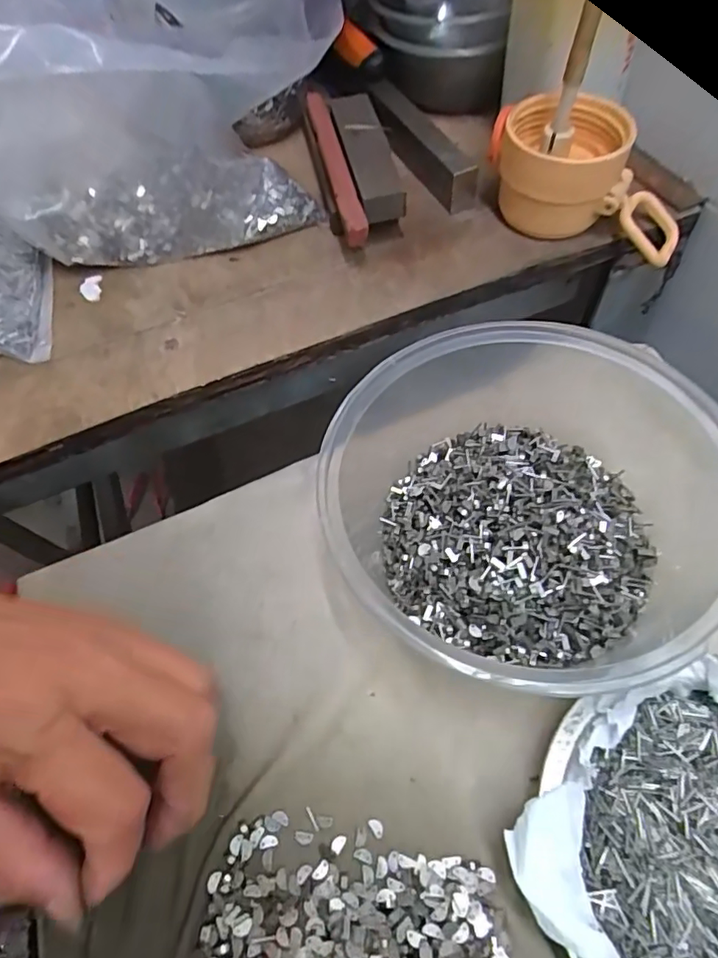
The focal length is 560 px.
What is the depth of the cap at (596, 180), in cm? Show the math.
Edge pixels: (501, 215), (672, 216)
Actual size ≈ 9.1 cm
Size in pixels = √((672 - 501)² + (216 - 215)²) = 171 px
Distance from the camera = focal length · actual size / size in pixels = 560 · 9.1 / 171 = 29.8 cm
